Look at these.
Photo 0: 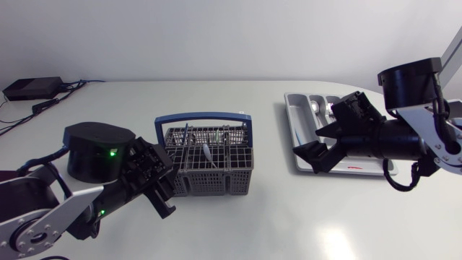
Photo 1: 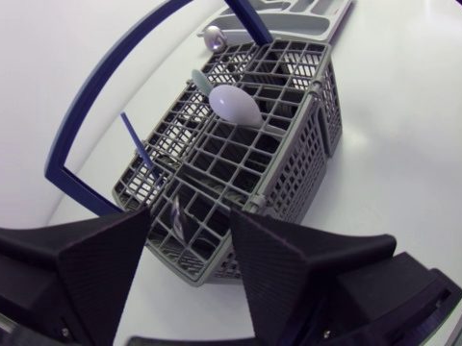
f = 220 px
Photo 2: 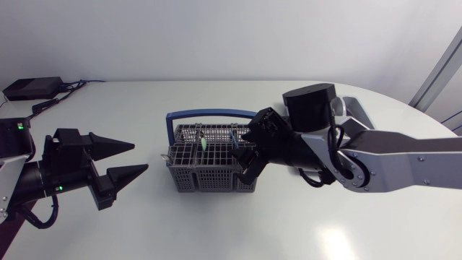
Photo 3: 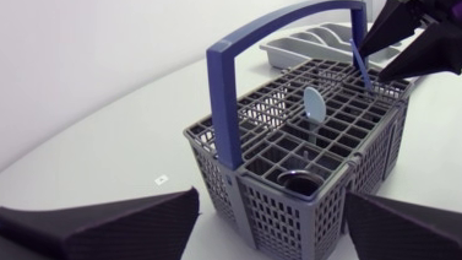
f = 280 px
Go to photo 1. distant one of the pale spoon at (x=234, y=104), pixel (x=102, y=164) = pixel (x=102, y=164)
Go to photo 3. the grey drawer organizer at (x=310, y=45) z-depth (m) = 0.621
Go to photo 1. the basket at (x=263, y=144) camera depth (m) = 0.148
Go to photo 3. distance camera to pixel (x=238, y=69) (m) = 0.697
